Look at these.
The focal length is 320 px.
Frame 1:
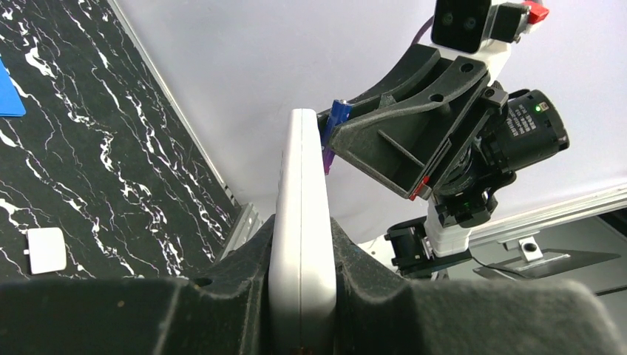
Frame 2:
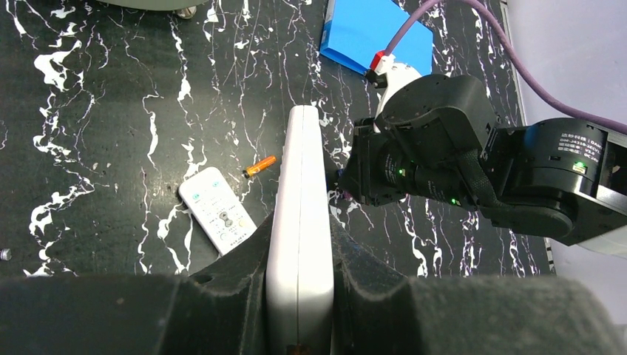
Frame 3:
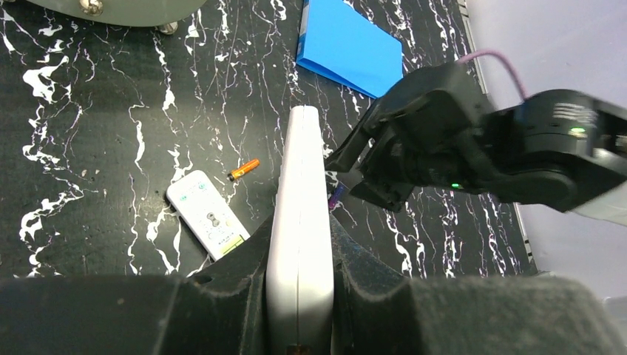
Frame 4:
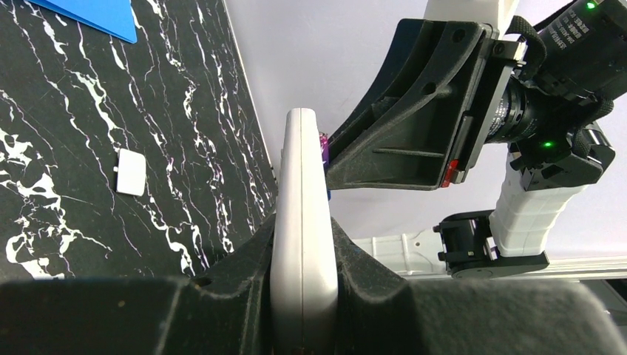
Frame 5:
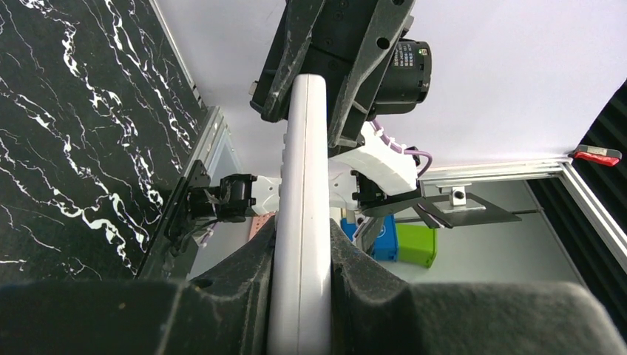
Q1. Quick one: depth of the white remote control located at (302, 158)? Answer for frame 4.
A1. Roughly 123 mm.

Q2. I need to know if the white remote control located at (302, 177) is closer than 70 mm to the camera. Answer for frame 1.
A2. No.

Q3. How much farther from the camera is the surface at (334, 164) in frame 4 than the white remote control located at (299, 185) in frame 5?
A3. 75 mm.

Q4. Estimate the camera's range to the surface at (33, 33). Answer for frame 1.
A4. Roughly 429 mm.

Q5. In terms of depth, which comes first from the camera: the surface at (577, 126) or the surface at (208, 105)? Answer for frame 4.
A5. The surface at (577, 126).

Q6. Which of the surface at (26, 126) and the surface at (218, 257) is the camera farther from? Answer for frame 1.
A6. The surface at (218, 257).

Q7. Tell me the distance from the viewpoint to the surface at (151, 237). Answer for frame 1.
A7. Roughly 503 mm.

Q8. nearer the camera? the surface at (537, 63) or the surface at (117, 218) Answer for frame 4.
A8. The surface at (537, 63).

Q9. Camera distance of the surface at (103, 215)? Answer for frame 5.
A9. Roughly 428 mm.

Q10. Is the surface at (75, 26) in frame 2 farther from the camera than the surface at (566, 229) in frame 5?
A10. No.

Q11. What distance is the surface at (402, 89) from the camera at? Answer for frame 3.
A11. Roughly 268 mm.

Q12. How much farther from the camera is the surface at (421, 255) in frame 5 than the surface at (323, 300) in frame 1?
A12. 2708 mm.

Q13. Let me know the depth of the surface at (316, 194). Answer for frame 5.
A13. Roughly 102 mm.

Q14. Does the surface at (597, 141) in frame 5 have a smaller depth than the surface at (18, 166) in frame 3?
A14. No.

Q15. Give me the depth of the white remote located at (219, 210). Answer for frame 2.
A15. Roughly 352 mm.

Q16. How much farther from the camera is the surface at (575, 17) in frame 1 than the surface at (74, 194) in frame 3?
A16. 270 mm.

